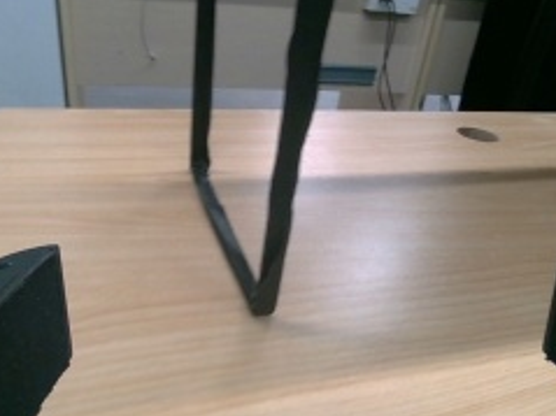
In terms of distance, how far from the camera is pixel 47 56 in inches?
54.66

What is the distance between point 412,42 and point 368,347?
1.634 m

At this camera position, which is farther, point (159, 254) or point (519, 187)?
point (519, 187)

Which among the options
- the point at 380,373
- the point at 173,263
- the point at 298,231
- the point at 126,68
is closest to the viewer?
the point at 380,373

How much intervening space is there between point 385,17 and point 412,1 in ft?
0.302

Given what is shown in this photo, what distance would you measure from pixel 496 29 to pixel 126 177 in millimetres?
1564

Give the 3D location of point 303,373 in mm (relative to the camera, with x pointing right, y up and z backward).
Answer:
(11, -72, -218)

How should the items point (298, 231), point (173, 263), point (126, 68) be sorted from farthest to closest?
point (126, 68), point (298, 231), point (173, 263)

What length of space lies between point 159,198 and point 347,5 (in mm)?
1376

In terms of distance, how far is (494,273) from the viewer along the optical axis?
30.6cm

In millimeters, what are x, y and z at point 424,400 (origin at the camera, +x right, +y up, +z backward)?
(62, -82, -212)

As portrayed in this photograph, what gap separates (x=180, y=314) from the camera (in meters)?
0.244

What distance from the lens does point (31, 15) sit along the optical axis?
52.45 inches

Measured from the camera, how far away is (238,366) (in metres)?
0.218

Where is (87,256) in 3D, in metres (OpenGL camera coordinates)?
(-0.110, -0.028, -0.286)

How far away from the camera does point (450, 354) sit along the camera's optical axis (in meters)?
0.233

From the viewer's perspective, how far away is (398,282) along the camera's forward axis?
287 mm

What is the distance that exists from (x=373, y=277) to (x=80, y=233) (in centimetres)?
18.0

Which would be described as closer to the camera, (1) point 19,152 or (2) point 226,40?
(1) point 19,152

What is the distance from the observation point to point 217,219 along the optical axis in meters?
0.320

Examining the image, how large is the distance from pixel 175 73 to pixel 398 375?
1.407 m

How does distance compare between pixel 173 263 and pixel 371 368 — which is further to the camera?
pixel 173 263

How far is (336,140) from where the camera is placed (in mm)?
490
